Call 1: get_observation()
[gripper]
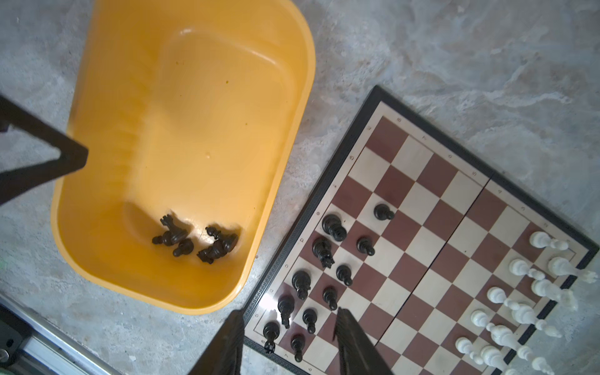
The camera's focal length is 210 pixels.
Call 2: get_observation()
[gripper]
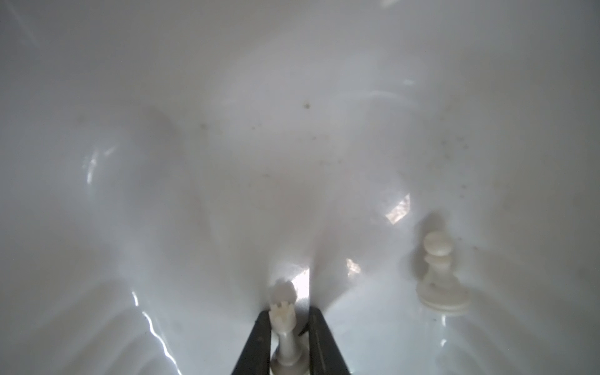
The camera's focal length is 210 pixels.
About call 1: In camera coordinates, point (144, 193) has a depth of 23 cm.
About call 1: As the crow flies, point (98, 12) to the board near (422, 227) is 32 cm.
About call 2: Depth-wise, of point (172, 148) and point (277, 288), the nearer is point (172, 148).
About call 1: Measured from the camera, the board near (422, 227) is 22 cm away.
